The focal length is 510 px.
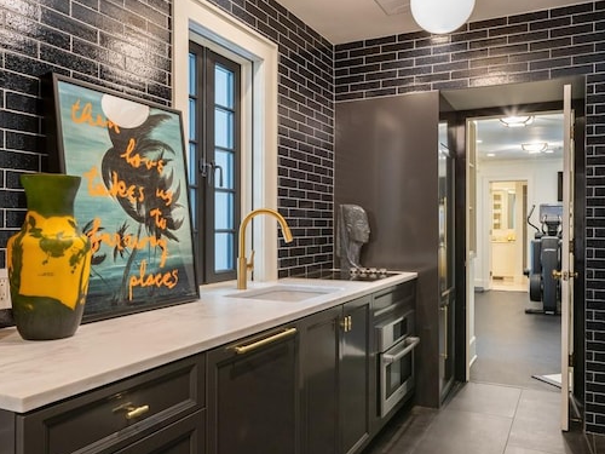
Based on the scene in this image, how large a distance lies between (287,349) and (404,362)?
147cm

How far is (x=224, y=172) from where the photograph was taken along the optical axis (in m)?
2.74

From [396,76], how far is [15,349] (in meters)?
2.84

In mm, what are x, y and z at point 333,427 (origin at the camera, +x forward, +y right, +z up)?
(2146, 131, -851)

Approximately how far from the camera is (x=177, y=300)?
1966 millimetres

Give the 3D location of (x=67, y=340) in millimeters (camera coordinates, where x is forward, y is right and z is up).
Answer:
(1338, -612, -296)

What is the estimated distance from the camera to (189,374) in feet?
4.36

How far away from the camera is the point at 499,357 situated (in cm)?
447

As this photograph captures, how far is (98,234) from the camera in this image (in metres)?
1.69

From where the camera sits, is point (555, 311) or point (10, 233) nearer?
point (10, 233)

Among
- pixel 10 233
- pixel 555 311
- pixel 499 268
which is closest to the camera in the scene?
pixel 10 233

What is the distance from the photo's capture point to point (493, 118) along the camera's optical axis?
3690 mm

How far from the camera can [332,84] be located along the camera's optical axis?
357 centimetres

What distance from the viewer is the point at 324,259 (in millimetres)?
3442

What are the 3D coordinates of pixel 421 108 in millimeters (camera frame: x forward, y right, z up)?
(3275, 768, 763)

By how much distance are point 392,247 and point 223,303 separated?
1.63 m

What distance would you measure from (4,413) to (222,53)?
2159mm

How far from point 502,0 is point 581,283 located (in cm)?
175

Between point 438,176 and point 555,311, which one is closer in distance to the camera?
point 438,176

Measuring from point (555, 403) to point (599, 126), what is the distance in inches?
70.0

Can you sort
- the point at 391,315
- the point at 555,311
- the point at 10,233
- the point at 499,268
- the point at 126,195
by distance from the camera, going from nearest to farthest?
the point at 10,233 → the point at 126,195 → the point at 391,315 → the point at 555,311 → the point at 499,268

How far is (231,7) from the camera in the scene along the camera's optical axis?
100 inches

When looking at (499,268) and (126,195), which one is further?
(499,268)
